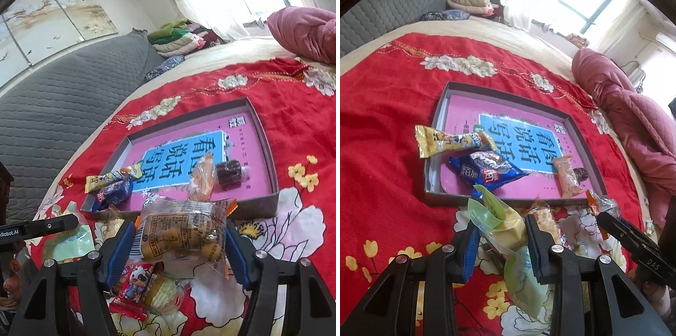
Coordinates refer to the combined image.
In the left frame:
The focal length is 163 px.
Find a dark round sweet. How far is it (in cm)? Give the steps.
Location: (230, 172)
Edges: (226, 161), (231, 183)
Size in the image = sqrt((231 - 226)**2 + (183 - 161)**2) = 23 px
Real size ~ 2.5 cm
Distance from the camera = focal length * real size / size in the image = 163 * 2.5 / 23 = 17.7 cm
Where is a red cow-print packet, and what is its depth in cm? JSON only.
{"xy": [134, 284], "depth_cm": 12.9}
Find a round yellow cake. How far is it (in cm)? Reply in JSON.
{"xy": [162, 292], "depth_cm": 12.1}
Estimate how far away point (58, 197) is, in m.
0.407
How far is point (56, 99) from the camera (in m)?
0.604
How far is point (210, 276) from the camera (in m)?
0.131
